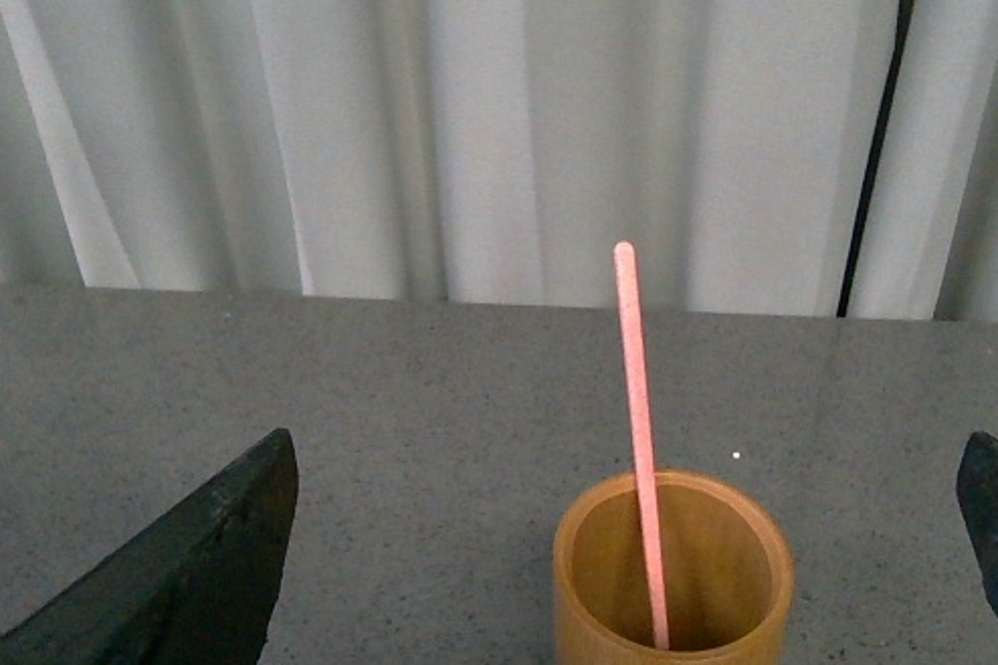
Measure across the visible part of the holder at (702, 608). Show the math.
Real size ≈ 7.5 cm
Edges: (556, 608), (788, 608)
Apparent size = 788 - 556 = 232 px
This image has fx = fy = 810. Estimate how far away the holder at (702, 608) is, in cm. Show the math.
Depth = focal length * real size / apparent size = 810 * 7.5 / 232 = 26.2 cm
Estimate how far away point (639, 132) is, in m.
0.59
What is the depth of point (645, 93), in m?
0.57
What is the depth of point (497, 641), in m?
0.39
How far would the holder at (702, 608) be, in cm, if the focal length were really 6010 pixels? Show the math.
Depth = focal length * real size / apparent size = 6010 * 7.5 / 232 = 194.3 cm
